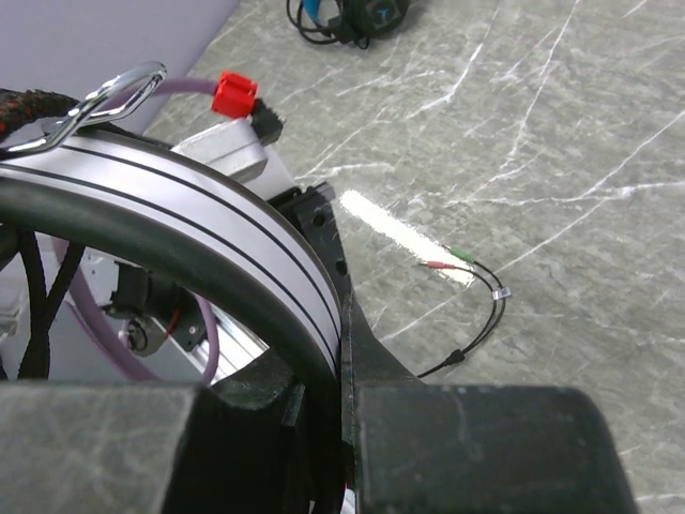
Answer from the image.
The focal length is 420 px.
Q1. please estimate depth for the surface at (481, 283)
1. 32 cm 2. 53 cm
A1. 2.

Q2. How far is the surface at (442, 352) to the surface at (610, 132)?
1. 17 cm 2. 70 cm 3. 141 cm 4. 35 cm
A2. 4.

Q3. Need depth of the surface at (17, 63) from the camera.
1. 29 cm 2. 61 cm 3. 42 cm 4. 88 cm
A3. 2.

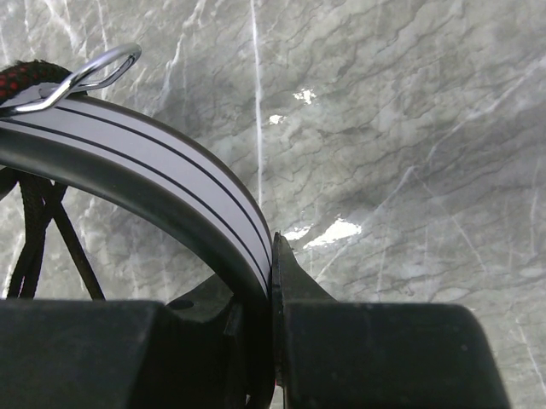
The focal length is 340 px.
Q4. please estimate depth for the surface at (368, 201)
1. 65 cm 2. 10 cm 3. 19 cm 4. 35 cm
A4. 3.

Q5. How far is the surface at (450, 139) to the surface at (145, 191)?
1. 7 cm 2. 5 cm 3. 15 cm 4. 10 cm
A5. 3.

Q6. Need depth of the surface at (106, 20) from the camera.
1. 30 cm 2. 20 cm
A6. 2.

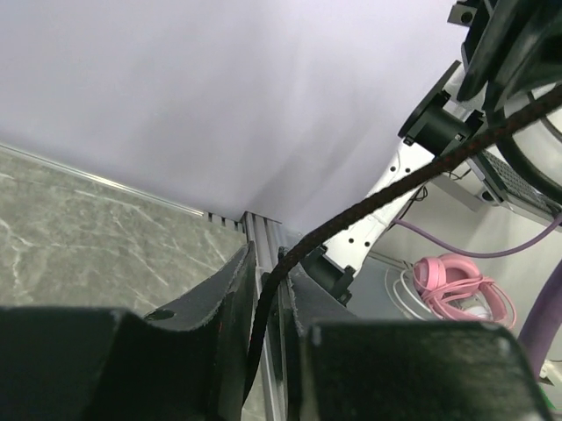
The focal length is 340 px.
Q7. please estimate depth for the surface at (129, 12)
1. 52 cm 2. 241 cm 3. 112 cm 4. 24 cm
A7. 1.

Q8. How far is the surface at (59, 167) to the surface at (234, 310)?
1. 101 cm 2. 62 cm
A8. 2.

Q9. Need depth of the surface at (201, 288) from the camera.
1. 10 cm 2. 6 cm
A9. 1.

